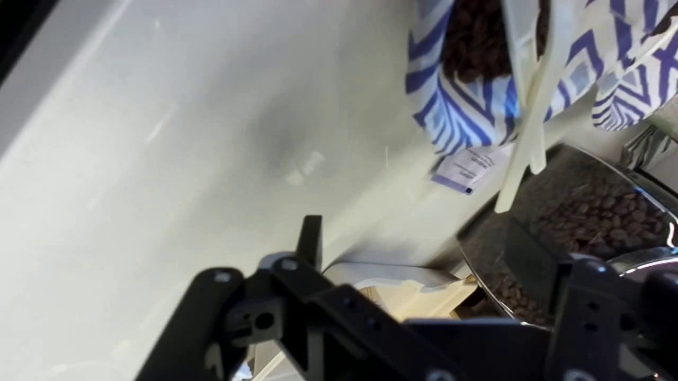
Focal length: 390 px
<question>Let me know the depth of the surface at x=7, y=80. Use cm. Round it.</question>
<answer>11 cm</answer>
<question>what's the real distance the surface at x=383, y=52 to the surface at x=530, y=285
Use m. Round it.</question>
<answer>0.11 m</answer>
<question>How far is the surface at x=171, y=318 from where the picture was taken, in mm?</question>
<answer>94 mm</answer>
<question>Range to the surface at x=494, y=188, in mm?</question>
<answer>332 mm</answer>
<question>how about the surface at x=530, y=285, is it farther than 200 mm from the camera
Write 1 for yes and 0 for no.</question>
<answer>0</answer>
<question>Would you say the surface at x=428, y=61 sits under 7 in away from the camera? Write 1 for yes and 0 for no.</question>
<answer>1</answer>
